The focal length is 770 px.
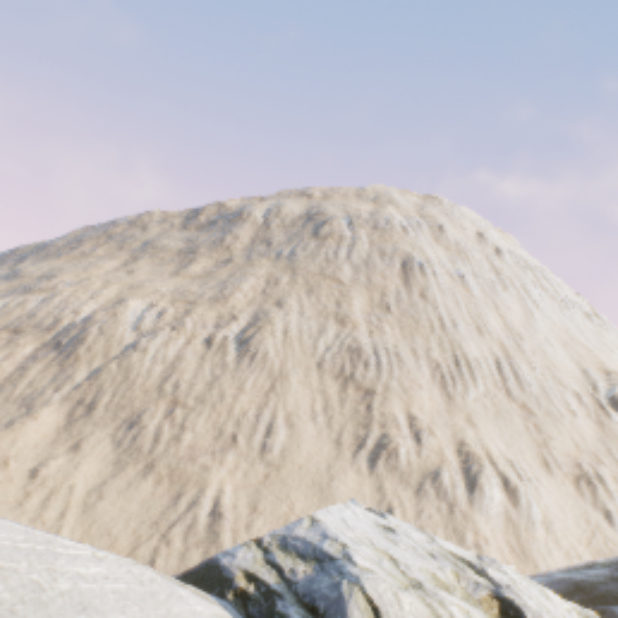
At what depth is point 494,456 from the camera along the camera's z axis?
1924 inches

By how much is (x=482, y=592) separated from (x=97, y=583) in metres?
8.34

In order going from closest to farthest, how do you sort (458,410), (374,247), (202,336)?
(458,410) < (202,336) < (374,247)

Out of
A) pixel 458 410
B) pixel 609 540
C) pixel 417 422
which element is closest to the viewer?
pixel 609 540

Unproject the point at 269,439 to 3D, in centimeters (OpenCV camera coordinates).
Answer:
(-244, 838, 4760)

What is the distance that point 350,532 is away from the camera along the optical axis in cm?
1658

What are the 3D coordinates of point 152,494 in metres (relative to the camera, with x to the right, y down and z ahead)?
(-8.67, 10.47, 41.97)

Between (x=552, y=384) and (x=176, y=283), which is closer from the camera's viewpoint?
(x=552, y=384)

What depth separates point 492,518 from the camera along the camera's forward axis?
42874 mm

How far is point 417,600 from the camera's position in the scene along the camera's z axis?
13100 millimetres

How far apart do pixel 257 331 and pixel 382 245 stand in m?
22.8

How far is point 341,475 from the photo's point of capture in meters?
45.4

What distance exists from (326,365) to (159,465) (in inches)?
658

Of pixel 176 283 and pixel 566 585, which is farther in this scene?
pixel 176 283

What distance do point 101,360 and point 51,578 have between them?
1824 inches

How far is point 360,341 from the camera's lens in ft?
194

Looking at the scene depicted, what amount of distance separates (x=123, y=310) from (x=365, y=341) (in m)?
19.8

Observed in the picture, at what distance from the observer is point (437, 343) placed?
6218 cm

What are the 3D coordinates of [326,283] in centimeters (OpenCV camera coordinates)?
(167, -194, 6906)

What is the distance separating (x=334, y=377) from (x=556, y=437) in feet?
54.6

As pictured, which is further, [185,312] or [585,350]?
[585,350]

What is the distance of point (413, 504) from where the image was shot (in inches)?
1702

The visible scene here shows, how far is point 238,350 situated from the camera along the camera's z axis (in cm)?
5752
